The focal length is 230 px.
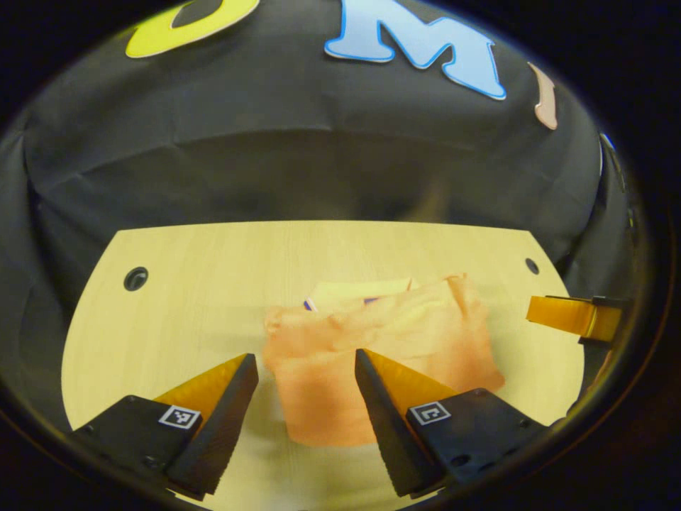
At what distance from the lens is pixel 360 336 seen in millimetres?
279

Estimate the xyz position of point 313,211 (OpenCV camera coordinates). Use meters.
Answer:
(-0.057, -0.109, 0.489)

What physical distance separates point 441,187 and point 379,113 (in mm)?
233

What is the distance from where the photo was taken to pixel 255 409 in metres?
0.203

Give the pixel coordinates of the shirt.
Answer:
[376, 348]

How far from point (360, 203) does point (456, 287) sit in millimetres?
279

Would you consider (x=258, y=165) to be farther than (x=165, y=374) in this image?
Yes

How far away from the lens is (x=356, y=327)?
28.8 centimetres

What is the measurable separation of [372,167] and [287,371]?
16.93 inches

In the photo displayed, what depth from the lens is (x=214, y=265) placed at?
1.168 ft

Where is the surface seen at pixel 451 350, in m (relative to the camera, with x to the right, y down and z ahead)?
(0.163, 0.149, 0.269)

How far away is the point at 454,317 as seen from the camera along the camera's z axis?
0.306m

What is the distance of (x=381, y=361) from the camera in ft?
0.402

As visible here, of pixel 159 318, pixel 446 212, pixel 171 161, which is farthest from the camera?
pixel 446 212

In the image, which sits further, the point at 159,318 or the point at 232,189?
the point at 232,189

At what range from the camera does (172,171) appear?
0.362 metres

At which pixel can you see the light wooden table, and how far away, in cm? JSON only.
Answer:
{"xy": [191, 284], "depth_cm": 32.1}

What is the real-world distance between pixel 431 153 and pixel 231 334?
528mm

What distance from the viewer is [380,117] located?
0.353 metres
